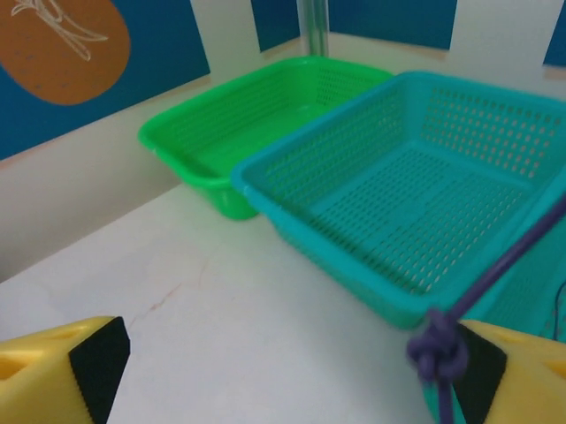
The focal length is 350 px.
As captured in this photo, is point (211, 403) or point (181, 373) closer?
point (211, 403)

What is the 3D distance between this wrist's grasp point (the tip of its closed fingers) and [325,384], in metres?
0.244

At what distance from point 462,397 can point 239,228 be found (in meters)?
0.402

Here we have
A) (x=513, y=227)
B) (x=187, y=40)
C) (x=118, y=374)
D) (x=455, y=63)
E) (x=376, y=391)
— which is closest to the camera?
(x=118, y=374)

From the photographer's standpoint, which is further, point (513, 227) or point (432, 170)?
point (432, 170)

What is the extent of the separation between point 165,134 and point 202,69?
0.419 feet

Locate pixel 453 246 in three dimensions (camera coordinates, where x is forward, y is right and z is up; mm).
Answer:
(390, 194, -38)

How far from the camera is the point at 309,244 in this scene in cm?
29.3

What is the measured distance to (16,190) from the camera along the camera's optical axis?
48.2cm

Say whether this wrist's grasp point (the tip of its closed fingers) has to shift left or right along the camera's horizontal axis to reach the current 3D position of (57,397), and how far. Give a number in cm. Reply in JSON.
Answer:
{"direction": "left", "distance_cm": 4.6}

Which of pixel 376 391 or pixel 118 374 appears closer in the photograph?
pixel 118 374

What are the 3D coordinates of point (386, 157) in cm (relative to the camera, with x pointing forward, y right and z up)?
(53.0, 16.1, 8.3)

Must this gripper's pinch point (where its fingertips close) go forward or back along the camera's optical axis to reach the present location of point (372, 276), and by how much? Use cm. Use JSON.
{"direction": "forward", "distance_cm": 16.5}

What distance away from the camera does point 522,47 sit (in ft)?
1.418

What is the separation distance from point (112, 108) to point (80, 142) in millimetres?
69

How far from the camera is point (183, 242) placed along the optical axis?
0.471 meters

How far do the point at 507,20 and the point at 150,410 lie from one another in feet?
1.941

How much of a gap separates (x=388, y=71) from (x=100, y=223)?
0.557 m

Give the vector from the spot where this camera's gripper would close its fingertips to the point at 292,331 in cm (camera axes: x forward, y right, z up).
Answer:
(25.4, 1.0, -8.6)

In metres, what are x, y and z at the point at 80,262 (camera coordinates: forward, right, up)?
(0.472, -0.274, -0.070)

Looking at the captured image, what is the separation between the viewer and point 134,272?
1.452 ft

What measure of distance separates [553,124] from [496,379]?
447 millimetres

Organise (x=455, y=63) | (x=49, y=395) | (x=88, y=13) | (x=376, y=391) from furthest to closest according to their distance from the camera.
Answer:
(x=455, y=63)
(x=88, y=13)
(x=376, y=391)
(x=49, y=395)

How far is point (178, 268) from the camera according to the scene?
0.436 metres

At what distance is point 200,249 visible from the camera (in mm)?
456

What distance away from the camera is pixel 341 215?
456 millimetres

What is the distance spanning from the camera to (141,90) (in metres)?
0.532
